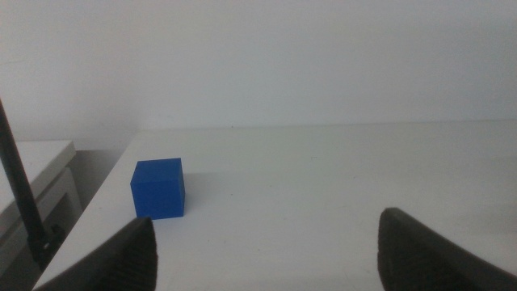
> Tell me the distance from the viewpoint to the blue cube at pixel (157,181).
About 39.6cm from the camera.
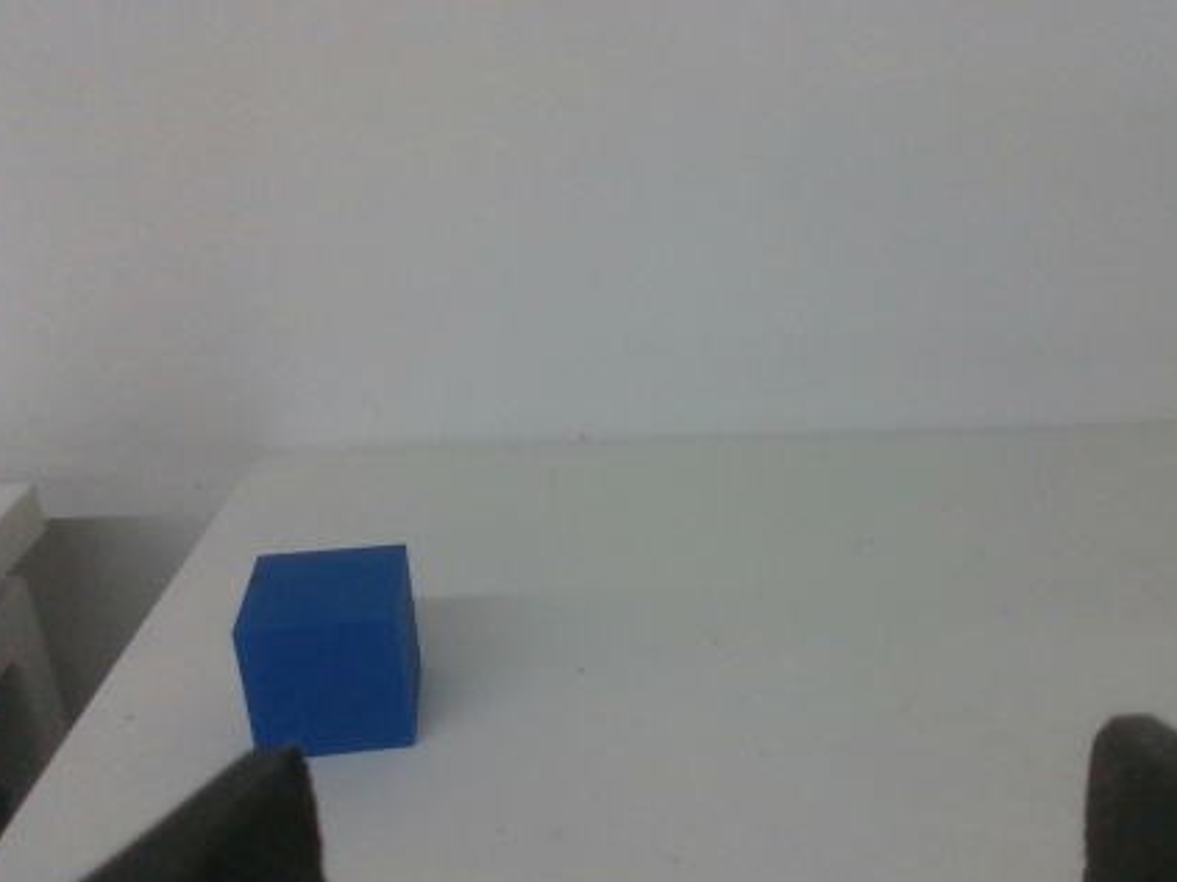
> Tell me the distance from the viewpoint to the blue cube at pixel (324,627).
About 39.6cm from the camera.
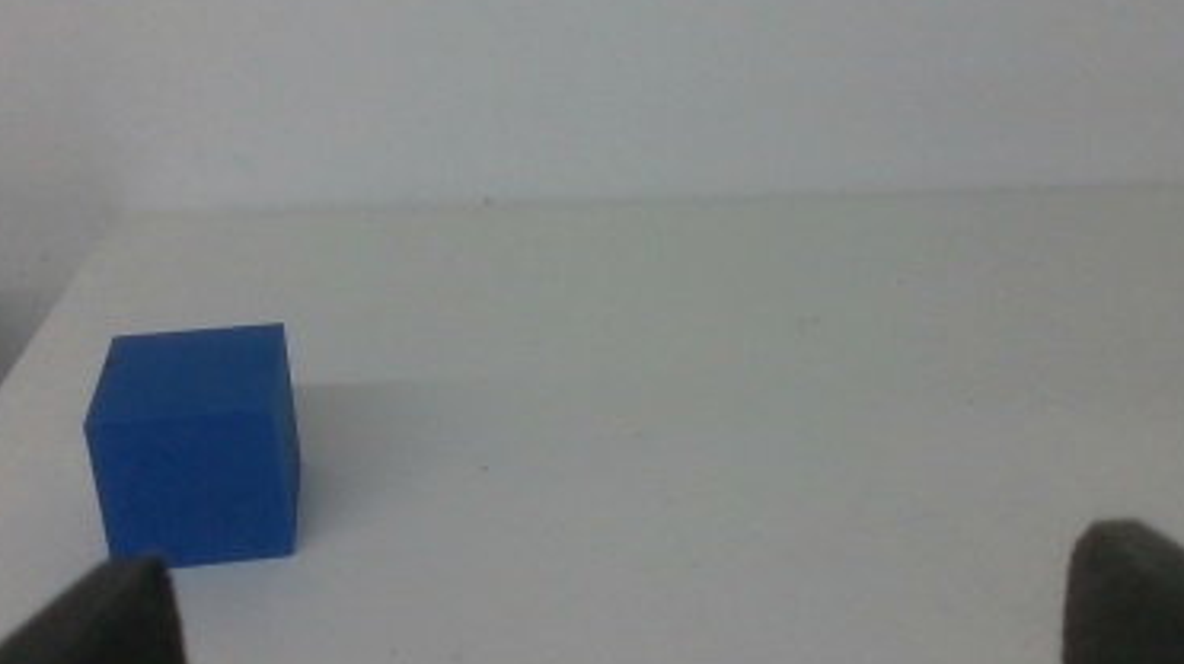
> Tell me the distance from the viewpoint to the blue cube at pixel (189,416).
About 39.5cm from the camera.
